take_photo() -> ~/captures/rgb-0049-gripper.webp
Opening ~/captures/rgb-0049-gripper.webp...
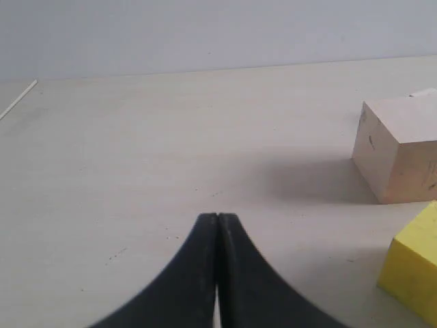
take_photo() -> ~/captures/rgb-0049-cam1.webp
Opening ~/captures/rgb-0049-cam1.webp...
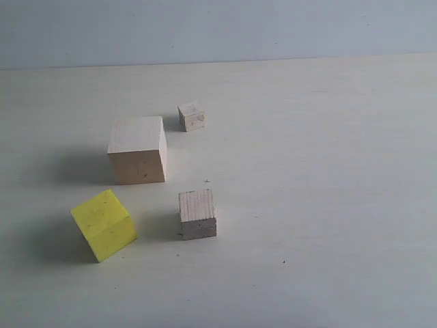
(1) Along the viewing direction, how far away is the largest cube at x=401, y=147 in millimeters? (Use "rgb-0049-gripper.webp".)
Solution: 306 mm
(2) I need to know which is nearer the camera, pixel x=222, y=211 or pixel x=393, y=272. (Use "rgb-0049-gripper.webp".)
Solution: Pixel x=393, y=272
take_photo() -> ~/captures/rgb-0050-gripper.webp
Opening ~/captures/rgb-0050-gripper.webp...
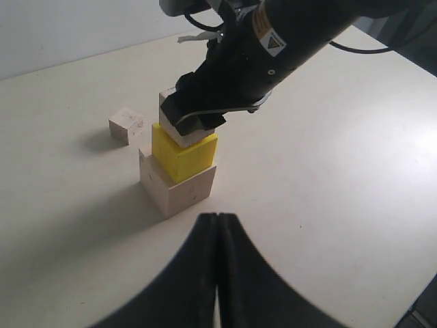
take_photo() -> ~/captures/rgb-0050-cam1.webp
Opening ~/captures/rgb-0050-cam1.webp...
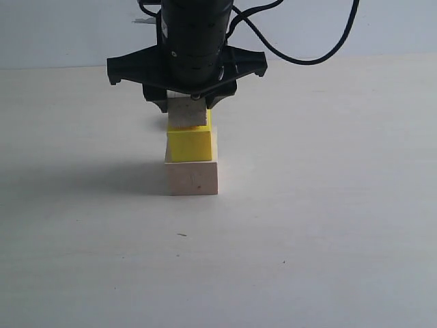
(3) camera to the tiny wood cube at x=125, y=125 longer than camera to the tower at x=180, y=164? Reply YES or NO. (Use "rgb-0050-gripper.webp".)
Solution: YES
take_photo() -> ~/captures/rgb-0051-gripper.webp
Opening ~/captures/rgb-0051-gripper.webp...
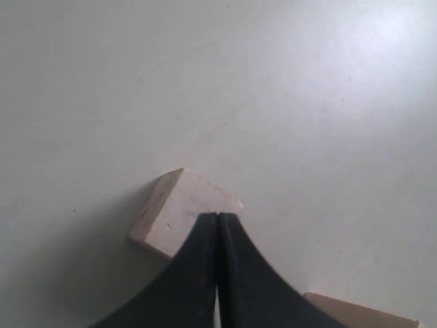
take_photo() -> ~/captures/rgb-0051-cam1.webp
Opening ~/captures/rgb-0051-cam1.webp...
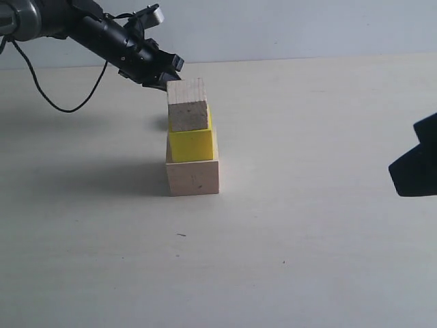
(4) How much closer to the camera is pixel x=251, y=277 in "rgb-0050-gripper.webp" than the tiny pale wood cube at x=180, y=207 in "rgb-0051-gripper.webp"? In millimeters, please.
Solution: 87 mm
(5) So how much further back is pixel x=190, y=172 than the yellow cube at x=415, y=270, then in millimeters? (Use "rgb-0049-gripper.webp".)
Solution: 176 mm
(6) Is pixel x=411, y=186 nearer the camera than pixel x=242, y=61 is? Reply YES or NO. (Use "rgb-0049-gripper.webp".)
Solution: YES
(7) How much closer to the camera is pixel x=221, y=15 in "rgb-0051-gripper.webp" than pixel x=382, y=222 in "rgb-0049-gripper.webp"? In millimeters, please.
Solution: 82 mm
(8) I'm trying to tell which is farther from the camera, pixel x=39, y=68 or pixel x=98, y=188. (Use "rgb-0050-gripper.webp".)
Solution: Pixel x=39, y=68
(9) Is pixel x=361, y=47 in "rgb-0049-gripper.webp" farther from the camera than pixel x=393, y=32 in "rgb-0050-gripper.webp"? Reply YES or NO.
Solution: NO
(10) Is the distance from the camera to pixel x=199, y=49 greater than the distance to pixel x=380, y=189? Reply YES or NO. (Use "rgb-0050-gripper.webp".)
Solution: YES
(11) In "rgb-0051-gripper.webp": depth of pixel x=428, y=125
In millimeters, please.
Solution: 342 mm
